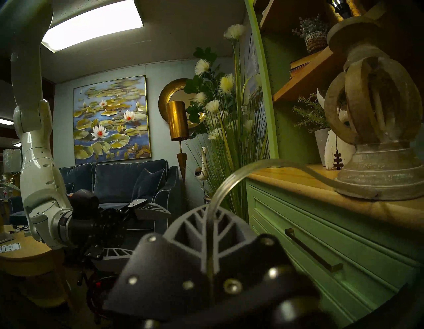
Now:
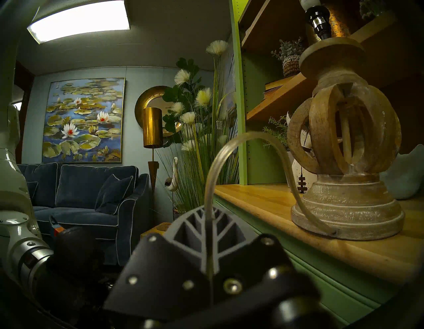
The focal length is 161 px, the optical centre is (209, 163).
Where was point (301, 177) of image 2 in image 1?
[336, 154]
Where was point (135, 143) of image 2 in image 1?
[163, 137]
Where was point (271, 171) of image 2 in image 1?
[303, 152]
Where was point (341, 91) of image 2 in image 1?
[369, 64]
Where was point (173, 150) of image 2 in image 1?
[200, 140]
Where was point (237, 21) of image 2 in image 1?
[251, 2]
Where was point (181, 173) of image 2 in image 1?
[210, 162]
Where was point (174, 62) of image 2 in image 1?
[192, 53]
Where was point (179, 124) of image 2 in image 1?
[203, 114]
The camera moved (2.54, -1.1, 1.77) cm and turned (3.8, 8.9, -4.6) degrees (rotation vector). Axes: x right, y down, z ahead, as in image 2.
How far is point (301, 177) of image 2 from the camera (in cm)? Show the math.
Same point in image 1: (336, 154)
Lens distortion: too large to triangulate
Depth: about 41.4 cm
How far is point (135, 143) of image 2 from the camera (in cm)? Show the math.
Same point in image 1: (163, 137)
Lens distortion: small
Corrected for the turn = (163, 137) rotated by (-3.8, -8.9, 4.6) degrees = (137, 142)
Shift in x = 137 - 135 = 2 px, too small to triangulate
Depth: about 214.2 cm
